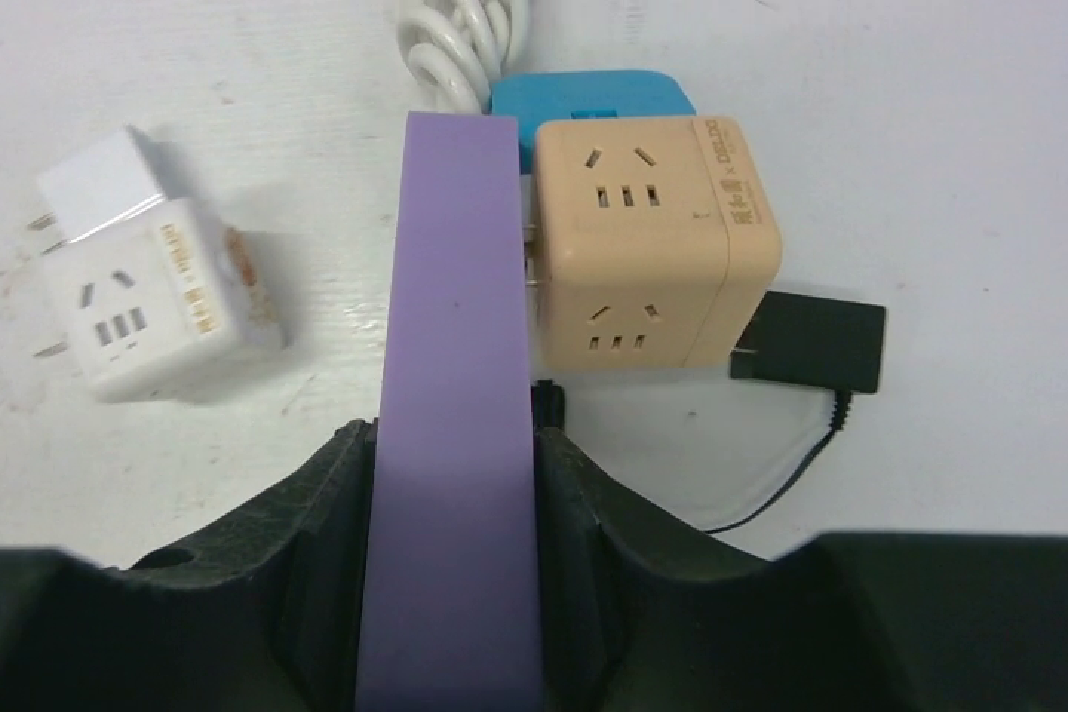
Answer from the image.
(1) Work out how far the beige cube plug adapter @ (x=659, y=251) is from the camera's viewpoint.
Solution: 6.2 inches
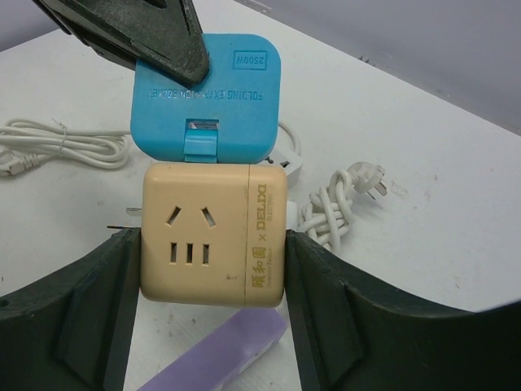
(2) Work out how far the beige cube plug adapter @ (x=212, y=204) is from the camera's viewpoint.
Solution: 5.3 inches
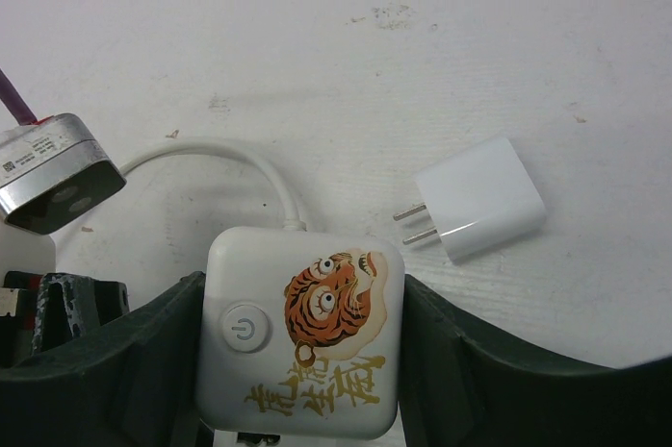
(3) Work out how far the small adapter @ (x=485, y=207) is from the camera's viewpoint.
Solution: 6.7 inches
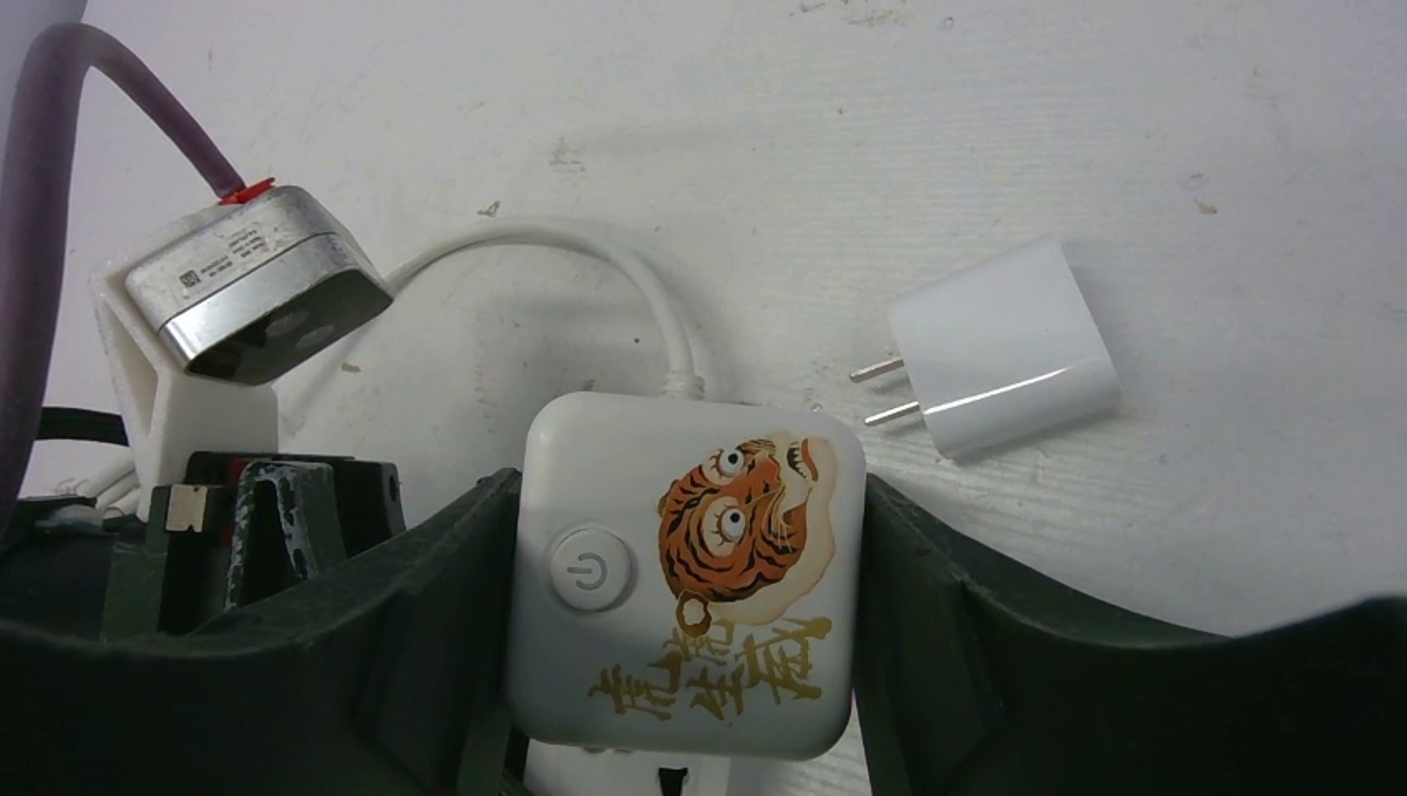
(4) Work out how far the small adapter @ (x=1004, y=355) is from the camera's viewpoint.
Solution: 6.4 inches
